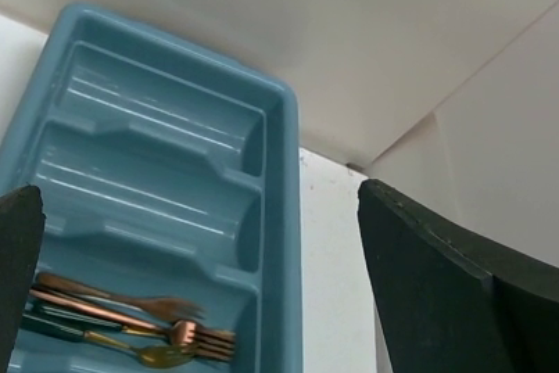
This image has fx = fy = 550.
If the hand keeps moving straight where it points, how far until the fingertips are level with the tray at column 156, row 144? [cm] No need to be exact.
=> 27
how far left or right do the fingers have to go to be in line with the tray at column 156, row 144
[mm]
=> 59 left
